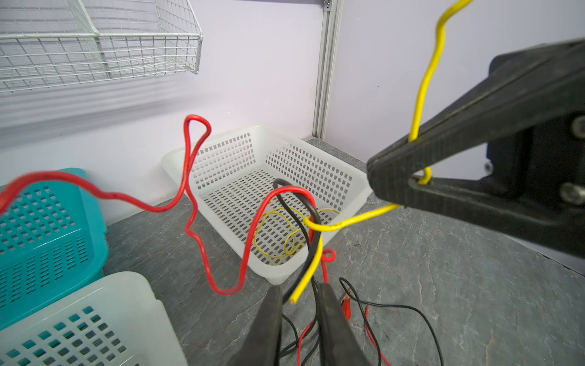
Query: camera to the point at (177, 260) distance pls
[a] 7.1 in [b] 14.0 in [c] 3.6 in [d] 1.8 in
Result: b
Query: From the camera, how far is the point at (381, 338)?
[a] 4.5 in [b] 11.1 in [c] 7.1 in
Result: b
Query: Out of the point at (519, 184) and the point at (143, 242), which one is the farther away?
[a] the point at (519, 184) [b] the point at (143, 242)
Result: b
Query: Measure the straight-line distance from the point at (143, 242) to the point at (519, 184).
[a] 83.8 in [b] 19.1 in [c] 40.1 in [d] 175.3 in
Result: b
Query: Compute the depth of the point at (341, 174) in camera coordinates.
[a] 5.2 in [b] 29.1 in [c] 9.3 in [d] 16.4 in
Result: d
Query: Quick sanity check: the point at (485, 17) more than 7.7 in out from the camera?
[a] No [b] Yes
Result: b
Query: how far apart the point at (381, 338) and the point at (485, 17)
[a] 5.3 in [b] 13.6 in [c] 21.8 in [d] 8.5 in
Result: c
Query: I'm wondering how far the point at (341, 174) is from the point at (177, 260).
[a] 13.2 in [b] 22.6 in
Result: a
